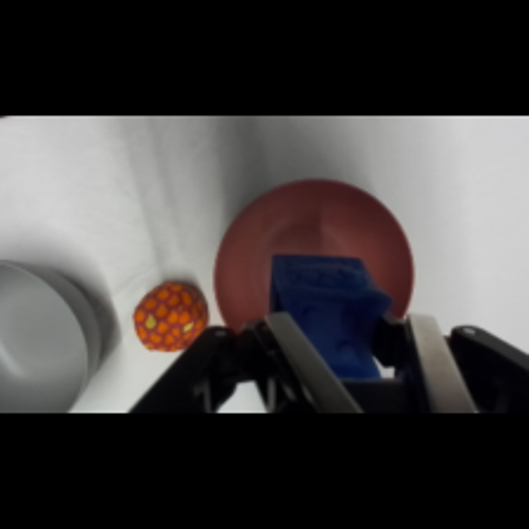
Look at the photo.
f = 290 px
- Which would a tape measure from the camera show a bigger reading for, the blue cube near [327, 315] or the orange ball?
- The orange ball
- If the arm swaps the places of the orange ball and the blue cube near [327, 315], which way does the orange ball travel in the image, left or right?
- Right
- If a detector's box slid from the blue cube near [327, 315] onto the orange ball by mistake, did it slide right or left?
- Left
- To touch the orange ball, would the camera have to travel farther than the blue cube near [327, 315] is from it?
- Yes
